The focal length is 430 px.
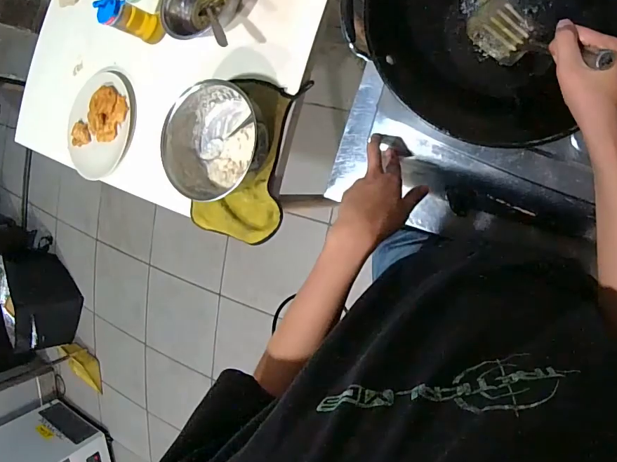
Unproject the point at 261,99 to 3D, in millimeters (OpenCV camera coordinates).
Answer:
(-95, -246, 797)

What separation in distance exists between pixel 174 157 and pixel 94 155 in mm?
341

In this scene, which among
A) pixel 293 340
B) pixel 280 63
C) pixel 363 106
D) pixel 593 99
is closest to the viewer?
pixel 593 99

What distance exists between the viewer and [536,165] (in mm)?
486

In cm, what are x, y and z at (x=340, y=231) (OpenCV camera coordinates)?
(3.3, 0.0, 44.2)

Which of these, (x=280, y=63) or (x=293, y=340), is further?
(x=280, y=63)

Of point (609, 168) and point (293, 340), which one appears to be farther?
point (293, 340)

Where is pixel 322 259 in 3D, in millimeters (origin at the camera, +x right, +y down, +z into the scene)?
(14, 29, 438)

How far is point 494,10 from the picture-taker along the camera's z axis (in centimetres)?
45.9

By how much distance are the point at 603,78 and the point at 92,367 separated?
259.6cm

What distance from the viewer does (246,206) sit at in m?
0.814

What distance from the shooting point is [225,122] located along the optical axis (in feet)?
2.731

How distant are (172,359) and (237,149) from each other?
4.978 feet

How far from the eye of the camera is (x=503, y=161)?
503mm

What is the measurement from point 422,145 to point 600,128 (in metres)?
0.274

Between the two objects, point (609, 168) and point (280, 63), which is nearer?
point (609, 168)

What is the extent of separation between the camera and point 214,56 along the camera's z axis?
83.6cm

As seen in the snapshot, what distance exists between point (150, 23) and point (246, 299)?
1152 mm

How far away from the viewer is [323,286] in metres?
0.433

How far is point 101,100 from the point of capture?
36.24 inches

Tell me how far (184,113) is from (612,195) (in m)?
0.724

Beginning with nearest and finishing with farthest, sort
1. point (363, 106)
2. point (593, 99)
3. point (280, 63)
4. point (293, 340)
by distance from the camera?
point (593, 99)
point (293, 340)
point (363, 106)
point (280, 63)

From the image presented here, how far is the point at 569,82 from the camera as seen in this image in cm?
29.5
